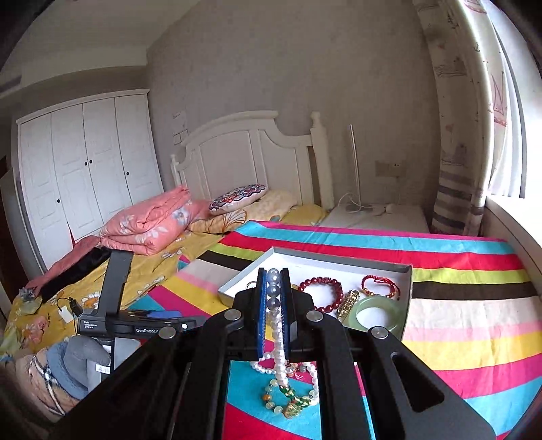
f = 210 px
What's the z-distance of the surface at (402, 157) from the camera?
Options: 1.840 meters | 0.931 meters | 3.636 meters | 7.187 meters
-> 0.931 meters
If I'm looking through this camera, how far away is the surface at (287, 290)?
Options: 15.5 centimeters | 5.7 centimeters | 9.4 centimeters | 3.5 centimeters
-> 9.4 centimeters
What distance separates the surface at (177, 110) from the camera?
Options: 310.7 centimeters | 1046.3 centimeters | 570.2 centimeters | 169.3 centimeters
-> 169.3 centimeters
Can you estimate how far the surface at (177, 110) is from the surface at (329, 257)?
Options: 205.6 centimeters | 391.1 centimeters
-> 205.6 centimeters
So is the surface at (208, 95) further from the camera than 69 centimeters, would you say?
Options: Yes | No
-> Yes
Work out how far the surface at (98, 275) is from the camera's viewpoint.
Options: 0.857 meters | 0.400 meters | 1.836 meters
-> 0.857 meters
